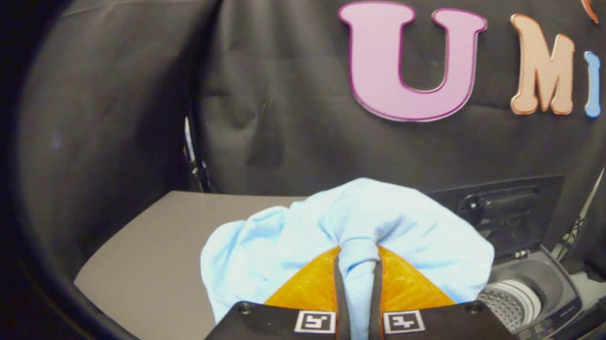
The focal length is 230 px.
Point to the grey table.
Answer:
(146, 262)

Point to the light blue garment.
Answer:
(360, 226)

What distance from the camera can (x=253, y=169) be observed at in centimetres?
51.2

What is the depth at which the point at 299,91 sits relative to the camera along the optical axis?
44.6cm

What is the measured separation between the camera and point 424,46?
351 millimetres

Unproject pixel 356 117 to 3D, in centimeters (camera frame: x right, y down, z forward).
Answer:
(10.6, -12.2, 45.3)

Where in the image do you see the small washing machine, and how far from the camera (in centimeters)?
[532,298], 20.5 centimeters

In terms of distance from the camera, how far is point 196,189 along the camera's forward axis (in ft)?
1.684

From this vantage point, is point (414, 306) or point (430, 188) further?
point (430, 188)

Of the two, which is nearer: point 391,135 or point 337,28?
point 337,28

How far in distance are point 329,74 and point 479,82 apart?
1.051 feet

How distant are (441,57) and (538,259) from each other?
21.97 inches

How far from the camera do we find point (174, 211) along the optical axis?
1.096 feet

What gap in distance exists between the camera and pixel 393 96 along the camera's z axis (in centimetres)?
41.6

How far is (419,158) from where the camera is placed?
1.535 ft

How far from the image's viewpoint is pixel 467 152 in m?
0.437

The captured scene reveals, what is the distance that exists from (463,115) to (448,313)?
19.29 inches

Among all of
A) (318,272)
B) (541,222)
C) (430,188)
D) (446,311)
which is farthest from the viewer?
(430,188)

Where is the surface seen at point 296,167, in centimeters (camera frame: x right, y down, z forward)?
(-1.5, -0.6, 52.3)

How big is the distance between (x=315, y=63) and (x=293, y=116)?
0.131m
